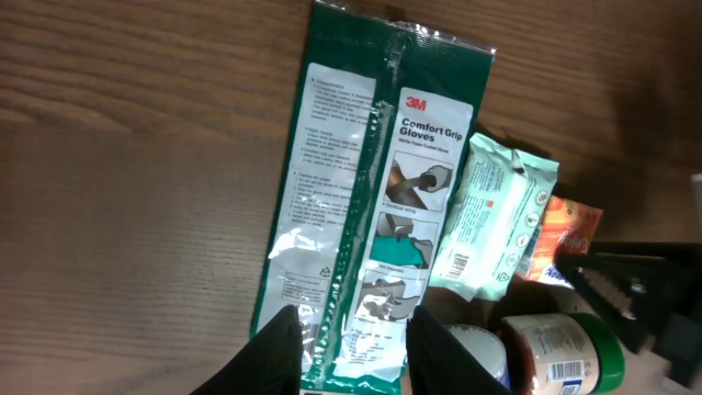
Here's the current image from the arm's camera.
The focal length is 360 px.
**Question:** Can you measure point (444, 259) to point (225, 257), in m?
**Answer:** 0.177 m.

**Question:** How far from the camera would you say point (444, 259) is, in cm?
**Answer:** 29.5 cm.

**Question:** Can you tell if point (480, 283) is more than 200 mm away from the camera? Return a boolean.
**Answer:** True

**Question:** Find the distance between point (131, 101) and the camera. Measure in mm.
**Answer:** 247 mm.

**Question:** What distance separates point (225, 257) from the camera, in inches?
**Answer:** 11.0 in.

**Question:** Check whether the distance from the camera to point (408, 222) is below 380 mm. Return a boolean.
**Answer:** True

